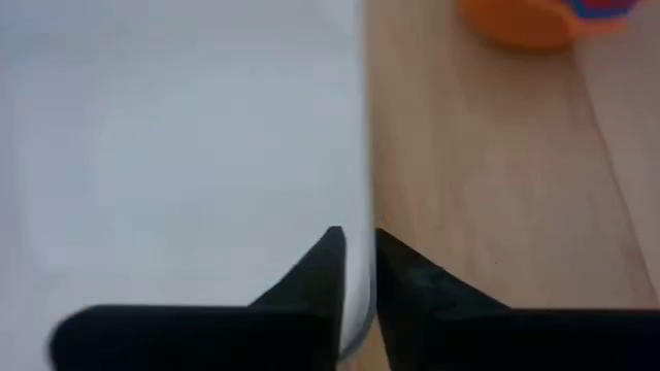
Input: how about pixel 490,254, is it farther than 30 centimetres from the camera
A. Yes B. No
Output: B. No
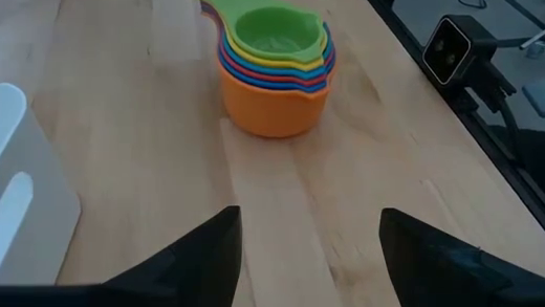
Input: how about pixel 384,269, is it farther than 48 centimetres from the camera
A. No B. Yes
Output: A. No
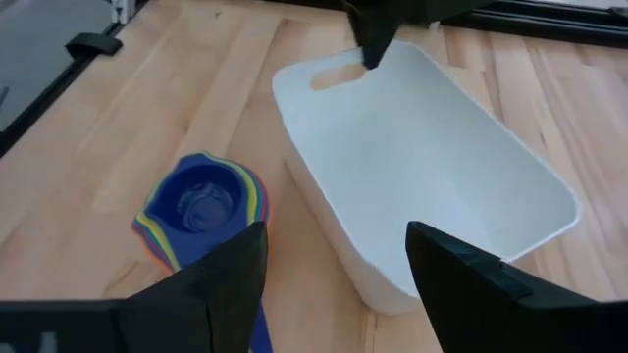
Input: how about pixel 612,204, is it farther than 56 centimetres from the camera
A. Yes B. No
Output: B. No
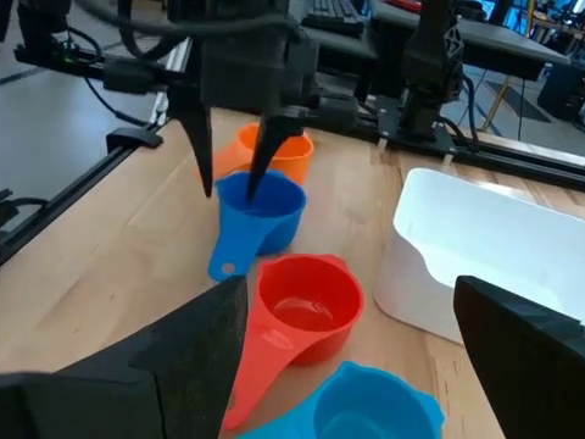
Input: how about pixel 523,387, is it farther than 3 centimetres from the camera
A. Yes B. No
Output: A. Yes
